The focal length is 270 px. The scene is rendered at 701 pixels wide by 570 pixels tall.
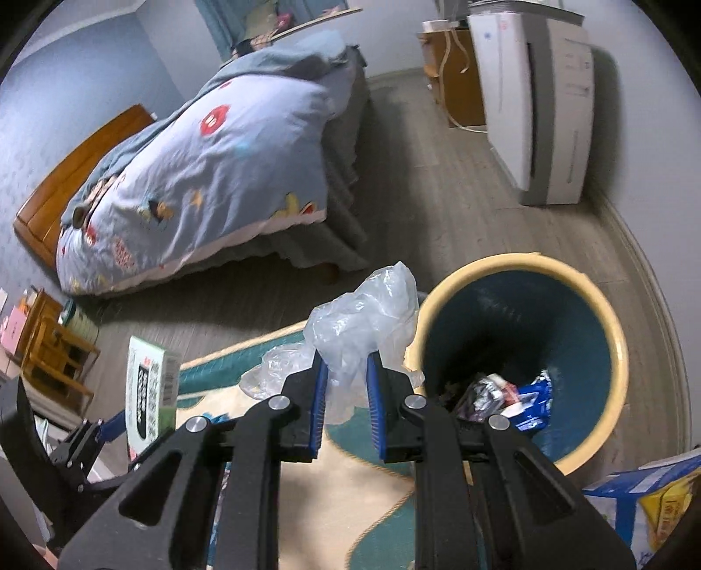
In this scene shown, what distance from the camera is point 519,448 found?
0.168ft

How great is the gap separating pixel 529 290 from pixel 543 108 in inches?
19.95

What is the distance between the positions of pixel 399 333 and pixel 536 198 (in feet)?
2.594

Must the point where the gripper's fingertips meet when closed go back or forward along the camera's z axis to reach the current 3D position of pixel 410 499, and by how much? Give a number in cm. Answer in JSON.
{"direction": "forward", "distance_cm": 6.6}

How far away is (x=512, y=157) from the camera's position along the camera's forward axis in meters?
0.624

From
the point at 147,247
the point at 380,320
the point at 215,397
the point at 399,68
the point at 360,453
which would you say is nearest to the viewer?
the point at 380,320

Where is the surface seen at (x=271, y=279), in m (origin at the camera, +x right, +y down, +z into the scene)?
(-0.229, -0.022, 0.802)

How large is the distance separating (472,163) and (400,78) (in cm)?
199.8

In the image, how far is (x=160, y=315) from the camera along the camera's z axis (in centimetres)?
92.2

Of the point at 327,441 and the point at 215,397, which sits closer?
the point at 327,441

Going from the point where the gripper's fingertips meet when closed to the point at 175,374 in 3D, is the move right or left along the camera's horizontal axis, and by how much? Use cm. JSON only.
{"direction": "left", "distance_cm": 12.8}

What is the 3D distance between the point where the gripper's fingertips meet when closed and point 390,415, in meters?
0.058

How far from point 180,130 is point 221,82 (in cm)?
17.7

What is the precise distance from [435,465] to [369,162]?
115.6cm

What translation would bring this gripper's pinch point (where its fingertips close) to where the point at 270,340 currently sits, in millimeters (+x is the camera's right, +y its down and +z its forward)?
(-110, 38, 236)

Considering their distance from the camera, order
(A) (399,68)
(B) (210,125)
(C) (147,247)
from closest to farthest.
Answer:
(B) (210,125) < (C) (147,247) < (A) (399,68)

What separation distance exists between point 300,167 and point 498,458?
1.345 feet

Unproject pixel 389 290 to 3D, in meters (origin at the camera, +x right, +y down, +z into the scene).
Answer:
(0.019, 0.001, 0.121)

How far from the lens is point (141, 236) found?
2.024 ft

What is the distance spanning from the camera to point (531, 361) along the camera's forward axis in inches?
14.77

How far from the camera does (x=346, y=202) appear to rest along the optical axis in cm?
65.9

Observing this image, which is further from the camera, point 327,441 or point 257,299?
point 257,299

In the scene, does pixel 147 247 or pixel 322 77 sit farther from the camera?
pixel 147 247

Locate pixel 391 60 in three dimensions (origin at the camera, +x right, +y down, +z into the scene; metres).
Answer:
(0.445, -2.296, 1.983)

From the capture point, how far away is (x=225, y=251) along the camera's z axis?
619 mm

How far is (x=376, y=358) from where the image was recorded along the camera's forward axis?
0.345ft

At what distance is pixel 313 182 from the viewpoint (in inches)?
15.48
